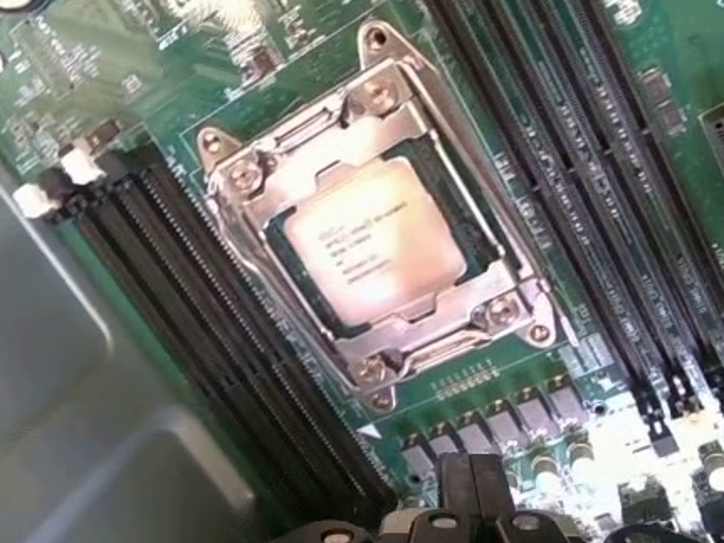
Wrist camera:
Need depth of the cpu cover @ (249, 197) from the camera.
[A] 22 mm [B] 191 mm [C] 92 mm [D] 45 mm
B
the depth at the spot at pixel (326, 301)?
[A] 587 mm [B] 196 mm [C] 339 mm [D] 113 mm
B
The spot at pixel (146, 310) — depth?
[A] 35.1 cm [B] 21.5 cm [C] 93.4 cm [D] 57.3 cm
B
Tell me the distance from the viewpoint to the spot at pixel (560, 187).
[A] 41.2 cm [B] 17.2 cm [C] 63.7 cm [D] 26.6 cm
B
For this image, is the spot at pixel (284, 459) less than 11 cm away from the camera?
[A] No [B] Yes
A
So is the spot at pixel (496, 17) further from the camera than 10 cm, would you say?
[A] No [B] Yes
B
